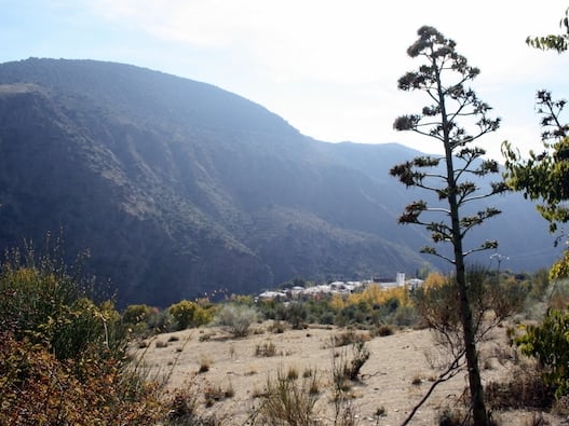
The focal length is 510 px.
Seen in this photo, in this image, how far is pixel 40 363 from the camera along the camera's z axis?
356 cm

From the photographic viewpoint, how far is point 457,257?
20.0 feet

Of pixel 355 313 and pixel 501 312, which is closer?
pixel 501 312

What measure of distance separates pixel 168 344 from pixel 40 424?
59.8 ft

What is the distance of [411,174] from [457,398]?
4726 millimetres

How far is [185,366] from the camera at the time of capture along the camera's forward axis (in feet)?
49.6

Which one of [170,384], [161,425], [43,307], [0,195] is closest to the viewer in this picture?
[161,425]

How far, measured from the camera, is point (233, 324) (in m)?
23.3

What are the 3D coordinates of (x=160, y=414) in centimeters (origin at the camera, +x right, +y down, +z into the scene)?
(-95, 155, 393)

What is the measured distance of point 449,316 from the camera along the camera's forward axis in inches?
499

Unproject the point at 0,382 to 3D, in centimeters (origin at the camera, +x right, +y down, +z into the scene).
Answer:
(-174, 104, 316)

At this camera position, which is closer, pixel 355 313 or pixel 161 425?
pixel 161 425

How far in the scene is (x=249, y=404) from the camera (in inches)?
367

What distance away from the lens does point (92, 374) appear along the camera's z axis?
4.41 meters

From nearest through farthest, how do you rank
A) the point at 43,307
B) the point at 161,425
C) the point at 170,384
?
the point at 161,425, the point at 43,307, the point at 170,384

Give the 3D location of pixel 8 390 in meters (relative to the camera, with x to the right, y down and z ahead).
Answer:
(-1.86, 1.20, 3.48)

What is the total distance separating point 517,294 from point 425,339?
126 inches

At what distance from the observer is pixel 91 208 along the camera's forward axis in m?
75.5

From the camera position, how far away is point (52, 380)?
3425 mm

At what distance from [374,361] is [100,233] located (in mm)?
66400

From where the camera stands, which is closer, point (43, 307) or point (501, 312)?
point (43, 307)

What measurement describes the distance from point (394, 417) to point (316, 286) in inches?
2702

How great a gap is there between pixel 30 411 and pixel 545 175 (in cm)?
406
